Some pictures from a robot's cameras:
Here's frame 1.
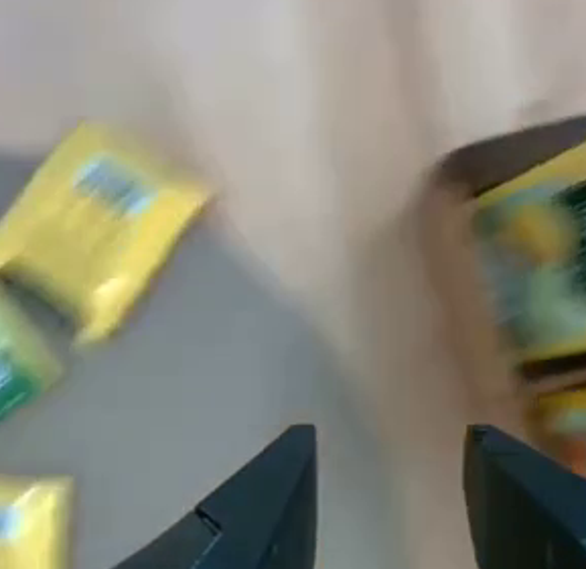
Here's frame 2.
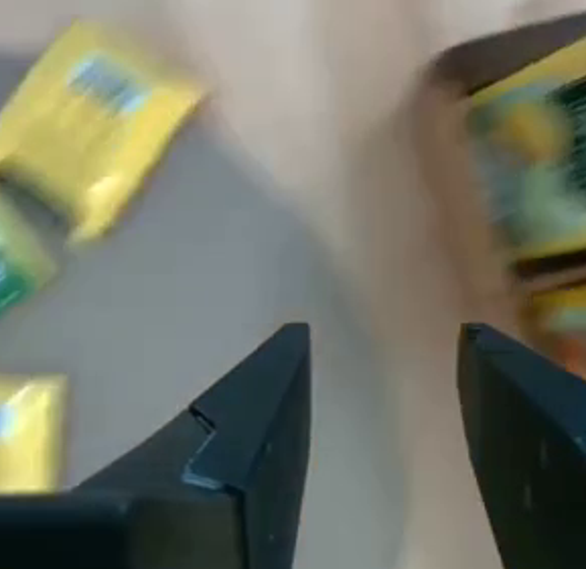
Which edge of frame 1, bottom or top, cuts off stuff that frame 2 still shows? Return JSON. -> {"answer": "bottom"}
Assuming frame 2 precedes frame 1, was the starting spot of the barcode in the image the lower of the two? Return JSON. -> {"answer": "no"}
